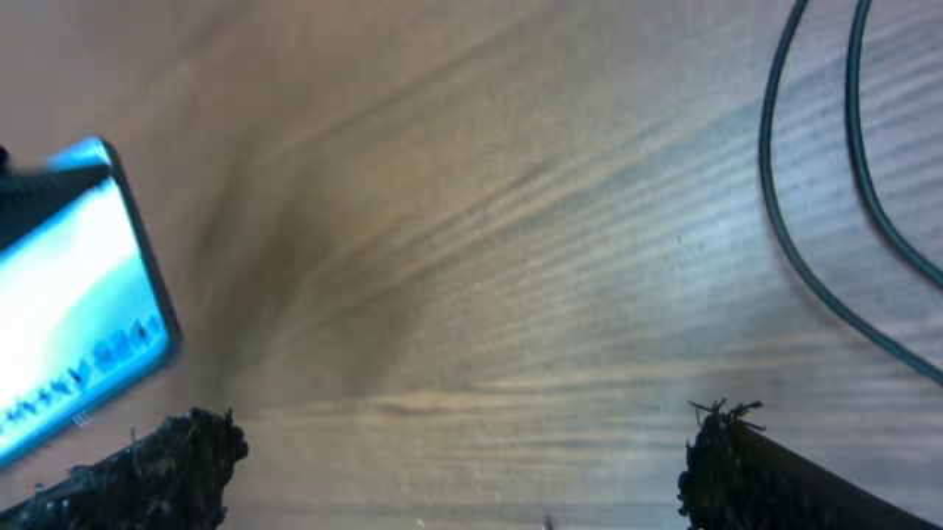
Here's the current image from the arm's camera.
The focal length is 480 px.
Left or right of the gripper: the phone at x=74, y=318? Left, I think.
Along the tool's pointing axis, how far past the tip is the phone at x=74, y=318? Around 8.1 centimetres forward.
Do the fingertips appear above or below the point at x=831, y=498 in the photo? The fingertips appear above the point at x=831, y=498 in the photo.
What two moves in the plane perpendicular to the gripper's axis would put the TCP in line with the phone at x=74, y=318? Move the gripper 14.9 centimetres left and 2.2 centimetres down.
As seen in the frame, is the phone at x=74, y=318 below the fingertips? No.
